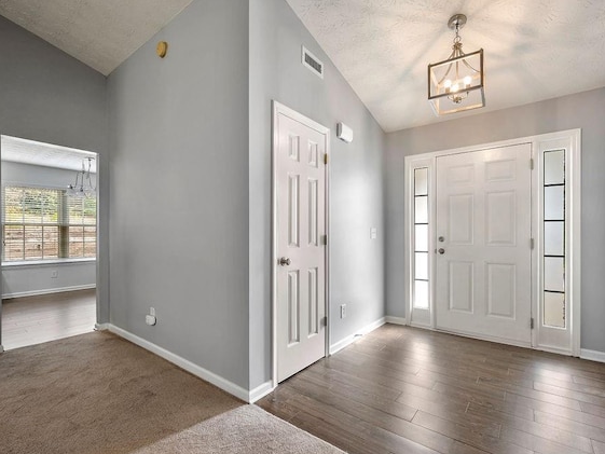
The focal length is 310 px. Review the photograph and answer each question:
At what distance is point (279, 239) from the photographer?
2524 mm

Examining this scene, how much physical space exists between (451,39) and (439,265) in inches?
93.9

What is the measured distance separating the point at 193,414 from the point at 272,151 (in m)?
1.93

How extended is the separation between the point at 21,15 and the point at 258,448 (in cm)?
455

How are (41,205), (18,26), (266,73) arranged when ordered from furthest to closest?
(41,205)
(18,26)
(266,73)

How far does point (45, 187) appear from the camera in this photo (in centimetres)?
647

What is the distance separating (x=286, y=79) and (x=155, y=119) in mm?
1499

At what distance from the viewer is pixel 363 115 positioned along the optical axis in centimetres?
371

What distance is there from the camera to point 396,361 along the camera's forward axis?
285cm

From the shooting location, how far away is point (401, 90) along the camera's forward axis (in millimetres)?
3340

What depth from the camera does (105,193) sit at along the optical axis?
4.04m

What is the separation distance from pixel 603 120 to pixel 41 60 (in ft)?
19.1

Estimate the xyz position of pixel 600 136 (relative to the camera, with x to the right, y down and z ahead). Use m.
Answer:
(2.80, -0.85, 2.79)

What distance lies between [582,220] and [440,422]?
2411 mm

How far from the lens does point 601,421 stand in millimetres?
1891

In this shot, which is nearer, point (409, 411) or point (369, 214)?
point (409, 411)

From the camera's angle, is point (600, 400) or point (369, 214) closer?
point (600, 400)

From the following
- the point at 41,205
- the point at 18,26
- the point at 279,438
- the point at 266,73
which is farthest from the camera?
the point at 41,205

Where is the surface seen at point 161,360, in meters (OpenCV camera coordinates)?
(-1.33, 1.26, 3.00)

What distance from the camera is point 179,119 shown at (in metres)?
2.94

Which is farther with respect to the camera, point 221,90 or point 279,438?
point 221,90

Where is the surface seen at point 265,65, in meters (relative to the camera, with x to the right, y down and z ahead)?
(-0.28, -1.23, 2.39)

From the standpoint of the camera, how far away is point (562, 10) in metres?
2.16
